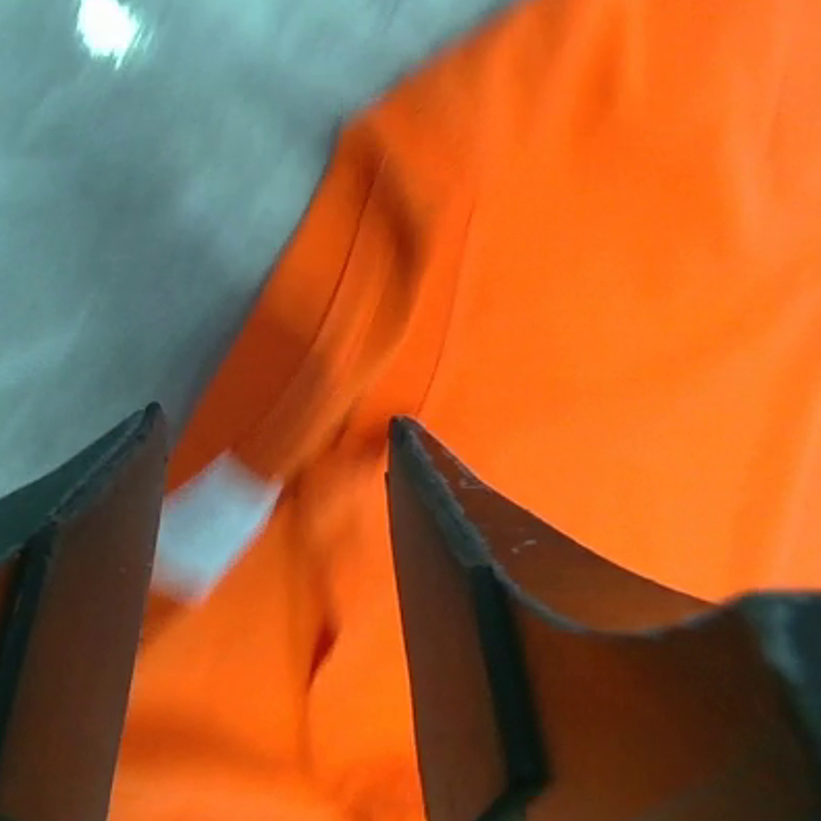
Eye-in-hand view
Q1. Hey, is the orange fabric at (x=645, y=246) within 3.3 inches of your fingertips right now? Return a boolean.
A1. false

